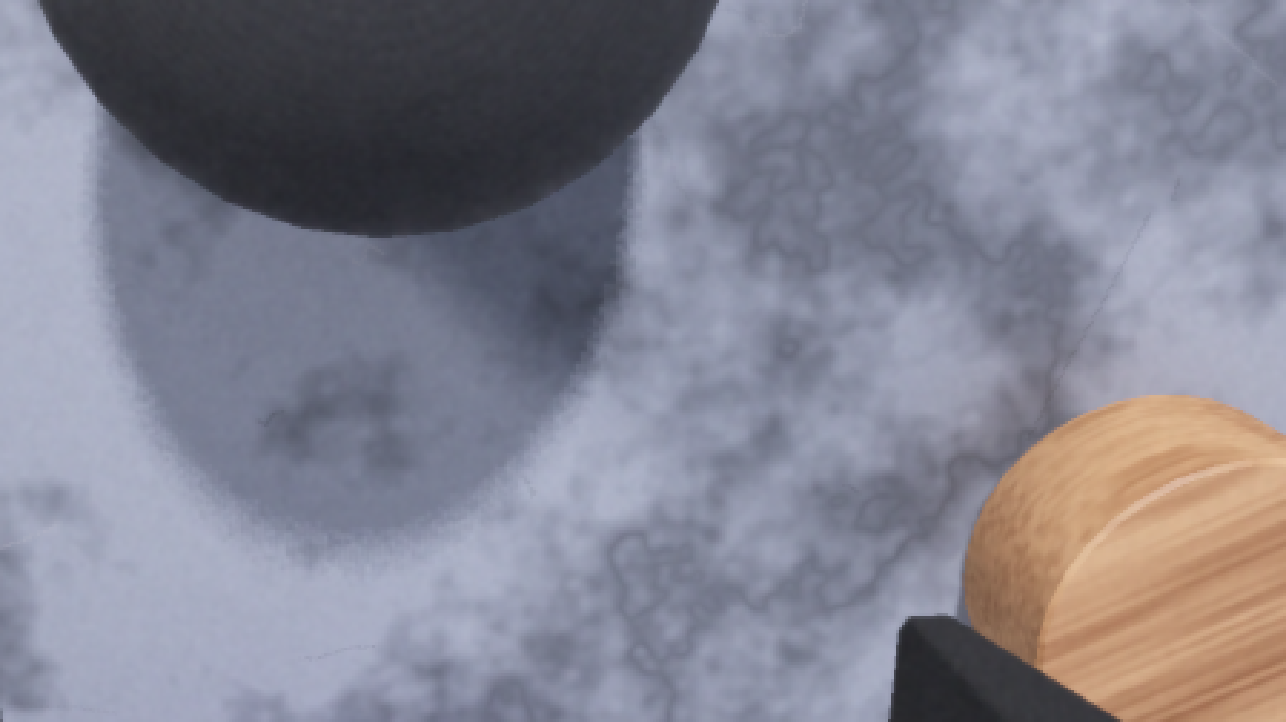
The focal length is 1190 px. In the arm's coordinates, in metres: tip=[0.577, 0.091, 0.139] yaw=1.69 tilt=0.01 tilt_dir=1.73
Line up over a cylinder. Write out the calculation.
Cylinder: pixel (1195, 585)
Where the gripper would land: (443, 463)
Error right in the picture ≈ 0.093 m
Error up in the picture ≈ -0.007 m
Picture right, in the arm's axes = (cos(yaw), sin(yaw)) = (cos(1.69), sin(1.69)) = (-0.119, 0.993)
Picture up, in the arm's axes = (-sin(yaw), cos(yaw)) = (-0.993, -0.119)
Move = error right × picture right + error up × picture up = 0.093 × (-0.119, 0.993) + (-0.007) × (-0.993, -0.119) = (-0.004, 0.093) m
Target = tip + move = (0.577, 0.091) + (-0.004, 0.093) = (0.573, 0.184) m
Distance to move = √((-0.004)² + 0.093²) = 0.093 m
Lined up to begin with (within 0.02 m)? 0.093 ≥ 0.02, so no
